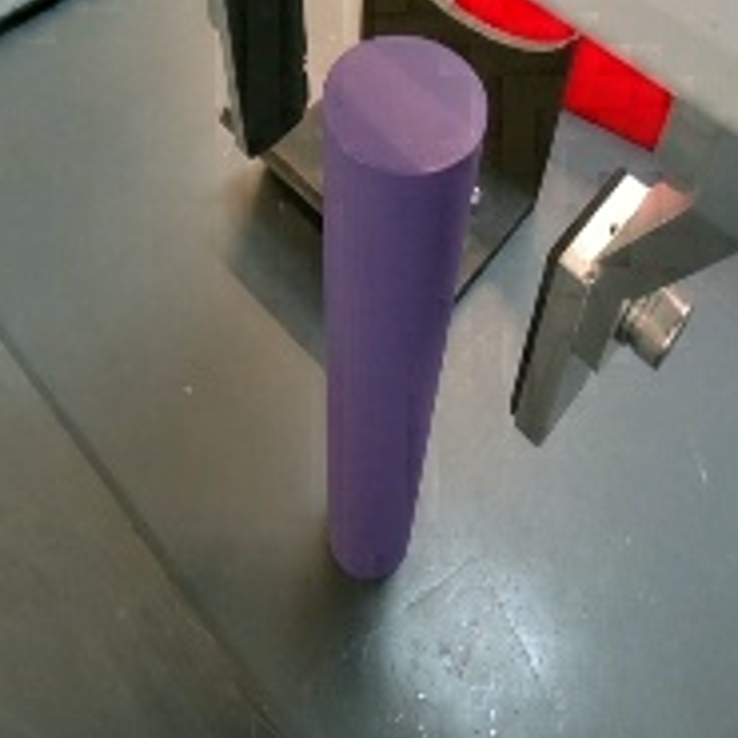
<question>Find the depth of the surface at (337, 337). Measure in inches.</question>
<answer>Depth: 6.0 in.</answer>
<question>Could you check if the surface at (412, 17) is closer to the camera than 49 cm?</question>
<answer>Yes.</answer>
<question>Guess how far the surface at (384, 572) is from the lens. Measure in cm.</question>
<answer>It's roughly 22.9 cm from the lens.</answer>
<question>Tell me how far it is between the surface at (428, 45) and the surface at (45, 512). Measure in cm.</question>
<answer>I get 16.7 cm.</answer>
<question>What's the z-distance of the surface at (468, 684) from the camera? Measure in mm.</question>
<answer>Looks like 219 mm.</answer>
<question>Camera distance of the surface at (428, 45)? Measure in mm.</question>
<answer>Around 131 mm.</answer>
